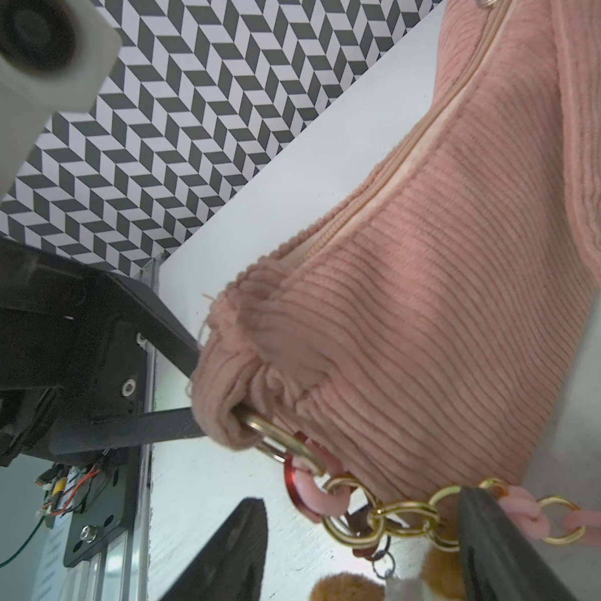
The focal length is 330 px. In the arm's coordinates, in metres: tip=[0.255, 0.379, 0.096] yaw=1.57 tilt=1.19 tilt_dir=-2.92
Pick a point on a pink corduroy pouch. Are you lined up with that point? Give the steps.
Pink corduroy pouch: pixel (394, 336)
Going straight down, the gripper lands at: (347, 504)
Error right in the picture ≈ 0.024 m
Error up in the picture ≈ 0.036 m
Picture right, in the arm's axes = (cos(yaw), sin(yaw)) = (cos(1.57), sin(1.57)) = (0.001, 1.000)
Picture up, in the arm's axes = (-sin(yaw), cos(yaw)) = (-1.000, 0.001)
Move = error right × picture right + error up × picture up = 0.024 × (0.001, 1.000) + 0.036 × (-1.000, 0.001) = (-0.036, 0.024) m
Target = tip + move = (0.255, 0.379) + (-0.036, 0.024) = (0.219, 0.403) m
Length of the move = √((-0.036)² + 0.024²) = 0.043 m
Lined up (within 0.02 m)? 0.043 ≥ 0.02, so no
